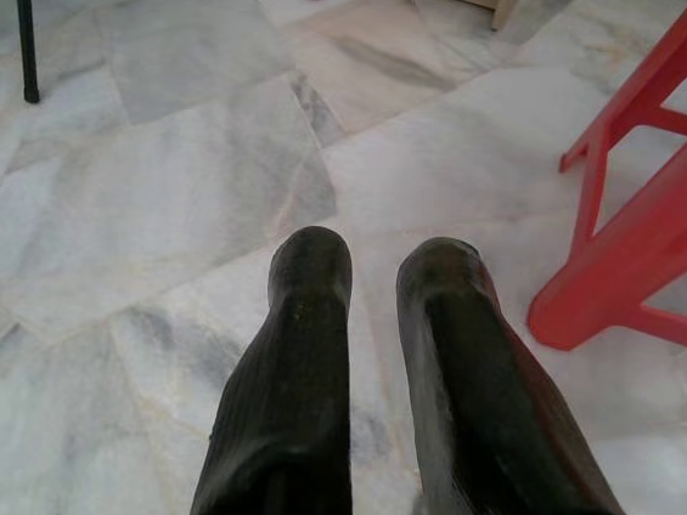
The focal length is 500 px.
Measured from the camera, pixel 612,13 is 93cm away.
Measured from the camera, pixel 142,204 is 74cm away.
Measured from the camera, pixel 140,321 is 65cm away.
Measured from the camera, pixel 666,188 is 40cm away.
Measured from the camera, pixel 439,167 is 78cm away.
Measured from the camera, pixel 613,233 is 47cm away.
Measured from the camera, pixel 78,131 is 82cm away.
